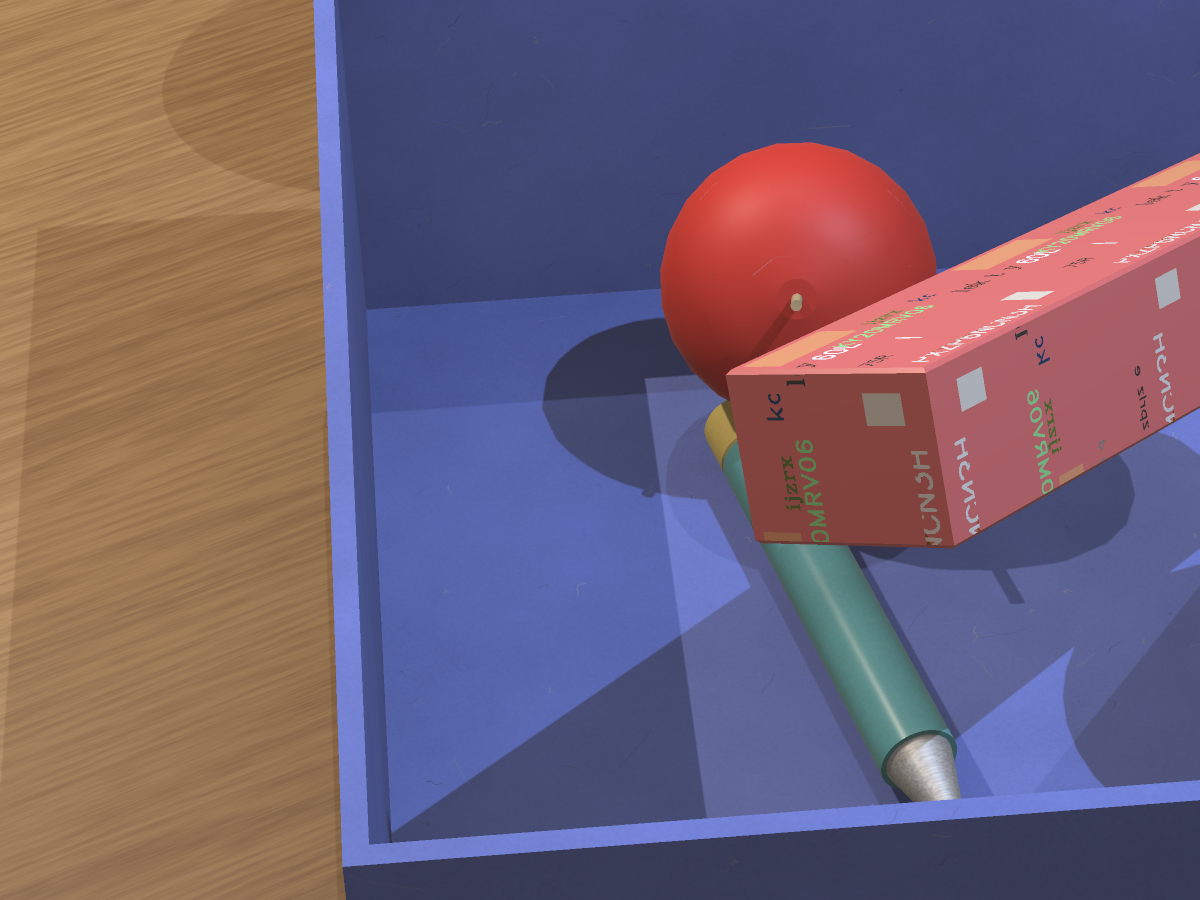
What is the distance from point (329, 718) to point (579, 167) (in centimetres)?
16.1

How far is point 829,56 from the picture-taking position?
84.7 cm

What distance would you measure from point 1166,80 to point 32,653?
30.6cm

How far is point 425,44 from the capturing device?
83.5 centimetres

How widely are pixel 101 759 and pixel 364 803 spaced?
19.3cm

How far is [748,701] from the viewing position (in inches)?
30.61

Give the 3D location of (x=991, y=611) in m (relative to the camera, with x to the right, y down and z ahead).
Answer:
(0.089, 0.037, 0.797)

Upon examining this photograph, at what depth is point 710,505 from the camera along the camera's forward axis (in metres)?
0.83

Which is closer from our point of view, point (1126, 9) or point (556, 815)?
point (556, 815)

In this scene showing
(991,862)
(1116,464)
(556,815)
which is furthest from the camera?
(1116,464)

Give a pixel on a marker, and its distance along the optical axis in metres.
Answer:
(855, 648), 0.766 metres

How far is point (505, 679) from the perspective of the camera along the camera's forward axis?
0.79m

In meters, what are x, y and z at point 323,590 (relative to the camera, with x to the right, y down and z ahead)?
(-0.064, 0.033, 0.816)

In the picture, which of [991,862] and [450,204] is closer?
[991,862]

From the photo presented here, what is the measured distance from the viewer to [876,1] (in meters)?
0.84

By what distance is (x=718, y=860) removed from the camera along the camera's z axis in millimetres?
593

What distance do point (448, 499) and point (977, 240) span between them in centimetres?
15.7

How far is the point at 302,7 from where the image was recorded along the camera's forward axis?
1.00 m
